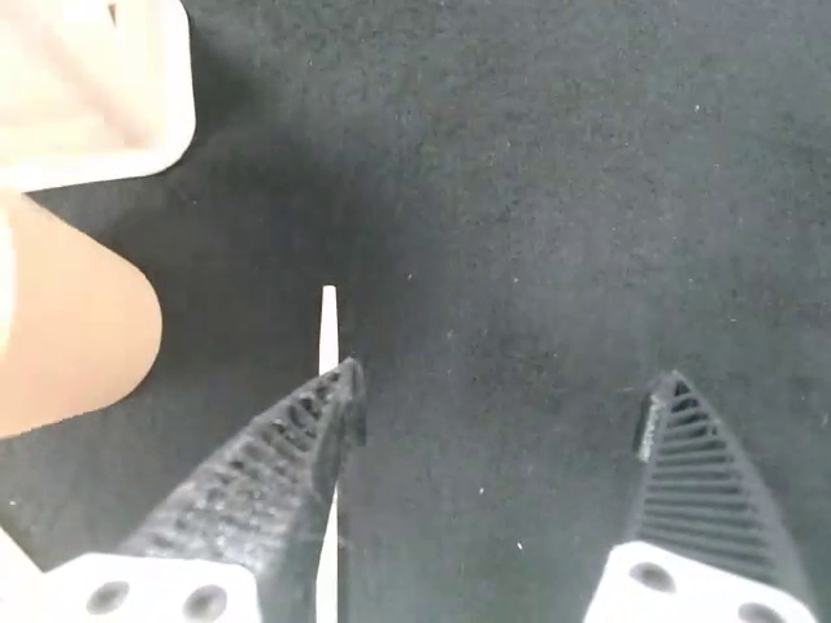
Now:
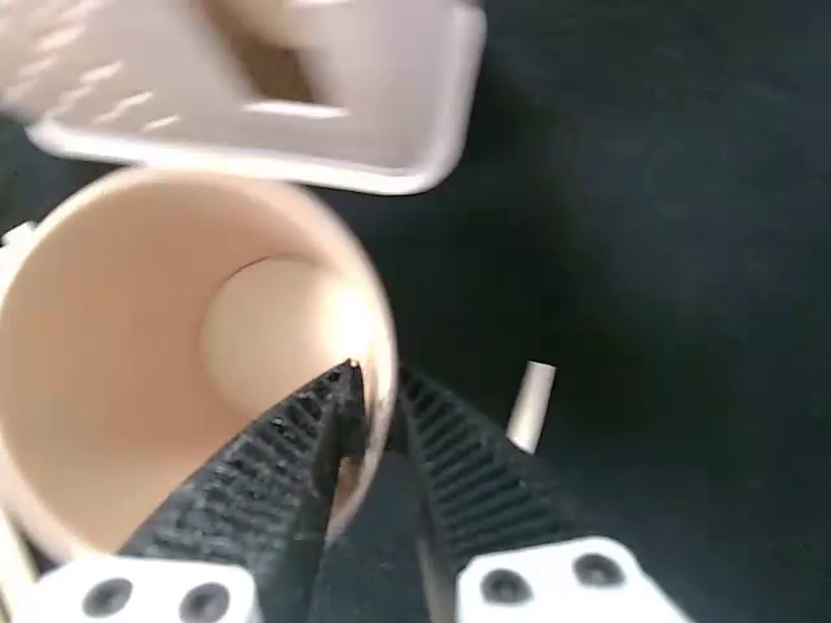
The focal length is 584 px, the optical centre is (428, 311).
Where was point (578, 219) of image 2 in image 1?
[325, 152]
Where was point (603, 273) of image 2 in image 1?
[360, 191]
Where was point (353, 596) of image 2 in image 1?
hidden
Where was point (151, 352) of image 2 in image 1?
out of view
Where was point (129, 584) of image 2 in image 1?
on the gripper
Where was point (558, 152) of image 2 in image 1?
[291, 99]
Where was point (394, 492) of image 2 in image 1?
hidden
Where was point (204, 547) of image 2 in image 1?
on the gripper
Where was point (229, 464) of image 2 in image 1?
on the gripper
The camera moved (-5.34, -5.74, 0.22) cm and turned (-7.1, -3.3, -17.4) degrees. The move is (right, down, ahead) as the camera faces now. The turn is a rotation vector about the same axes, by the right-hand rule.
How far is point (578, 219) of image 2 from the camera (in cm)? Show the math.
Same point in image 1: (325, 152)
Lens distortion: small
With the camera's turn undone = (325, 152) rotated by (7.1, 3.3, 17.4) degrees = (420, 54)
Shift in y = 54 - 219 = -165 px
Pixels from centre = 54 - 311 = -257 px
Depth = (focal length · move down - pixels from centre · move ahead) / shift = (584 · (-5.74) - (-257) · 0.22) / (-165) = (-3352.16 - (-56.54)) / (-165) = -3295.62 / (-165) = 20.0 cm
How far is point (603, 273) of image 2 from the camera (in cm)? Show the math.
Same point in image 1: (360, 191)
Lens distortion: small
With the camera's turn undone = (360, 191) rotated by (7.1, 3.3, 17.4) degrees = (443, 104)
Shift in y = 104 - 273 = -169 px
Pixels from centre = 104 - 311 = -207 px
Depth = (focal length · move down - pixels from centre · move ahead) / shift = (584 · (-5.74) - (-207) · 0.22) / (-169) = (-3352.16 - (-45.54)) / (-169) = -3306.62 / (-169) = 19.6 cm
